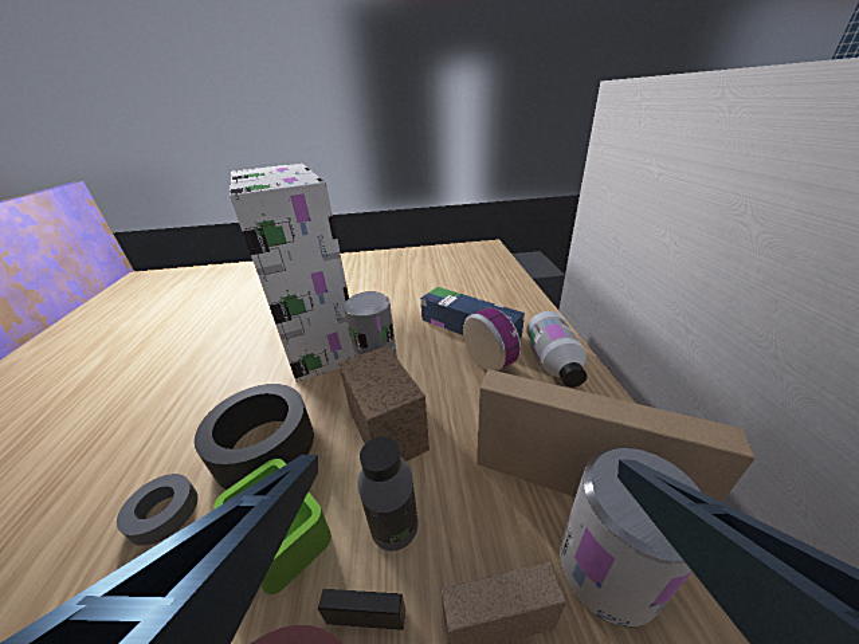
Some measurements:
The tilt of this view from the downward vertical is 57 degrees.
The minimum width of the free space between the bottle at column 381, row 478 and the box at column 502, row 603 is 6 centimetres.
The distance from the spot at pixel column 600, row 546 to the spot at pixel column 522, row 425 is 10 centimetres.
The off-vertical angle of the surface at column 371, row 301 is 89 degrees.
